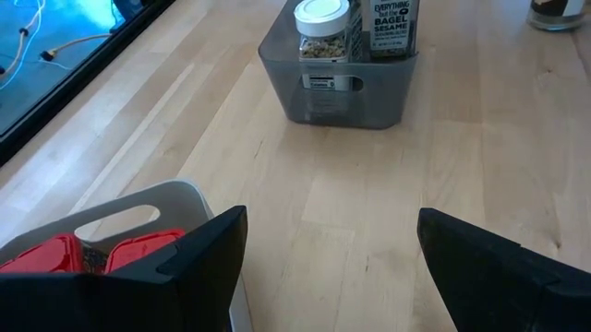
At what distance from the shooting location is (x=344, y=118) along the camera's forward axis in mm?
287

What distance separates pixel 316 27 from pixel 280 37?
0.071 metres

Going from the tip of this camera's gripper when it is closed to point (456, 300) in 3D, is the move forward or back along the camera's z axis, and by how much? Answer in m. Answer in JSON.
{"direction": "back", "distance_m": 0.027}

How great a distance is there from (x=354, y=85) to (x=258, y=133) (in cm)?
11.6

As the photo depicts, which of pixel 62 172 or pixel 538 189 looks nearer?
pixel 538 189

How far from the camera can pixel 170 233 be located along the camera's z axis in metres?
0.164

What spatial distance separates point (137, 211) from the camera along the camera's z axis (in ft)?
0.940

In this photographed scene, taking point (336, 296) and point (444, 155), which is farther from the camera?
point (444, 155)

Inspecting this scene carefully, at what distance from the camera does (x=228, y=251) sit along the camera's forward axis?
0.279 ft

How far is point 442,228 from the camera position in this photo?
8.8cm

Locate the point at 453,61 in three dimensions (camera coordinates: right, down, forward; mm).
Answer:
(177, -123, 338)

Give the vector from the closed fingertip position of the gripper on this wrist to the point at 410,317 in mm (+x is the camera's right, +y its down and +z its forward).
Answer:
(64, 79, 87)

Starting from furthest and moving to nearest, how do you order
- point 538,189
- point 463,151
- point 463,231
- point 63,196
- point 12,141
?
point 12,141, point 63,196, point 463,151, point 538,189, point 463,231

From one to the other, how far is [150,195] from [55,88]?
36.5 cm

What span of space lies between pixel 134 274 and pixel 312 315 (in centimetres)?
17.4

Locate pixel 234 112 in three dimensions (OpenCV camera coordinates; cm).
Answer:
(-7.4, -6.6, 34.7)

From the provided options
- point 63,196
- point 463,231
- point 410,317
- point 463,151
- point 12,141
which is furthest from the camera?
point 12,141

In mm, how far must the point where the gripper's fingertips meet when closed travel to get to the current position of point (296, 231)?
142

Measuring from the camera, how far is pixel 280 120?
0.327 meters

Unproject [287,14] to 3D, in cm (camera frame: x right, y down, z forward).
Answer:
(-1.1, -16.0, 30.7)

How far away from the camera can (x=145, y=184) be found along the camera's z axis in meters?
0.304

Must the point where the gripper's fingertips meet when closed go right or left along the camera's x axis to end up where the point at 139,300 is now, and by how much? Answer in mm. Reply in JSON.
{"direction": "left", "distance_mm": 36}

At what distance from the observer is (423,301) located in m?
0.201

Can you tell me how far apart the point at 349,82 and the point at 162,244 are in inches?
7.32

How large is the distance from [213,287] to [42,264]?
151 mm

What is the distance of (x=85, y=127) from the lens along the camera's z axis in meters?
0.379
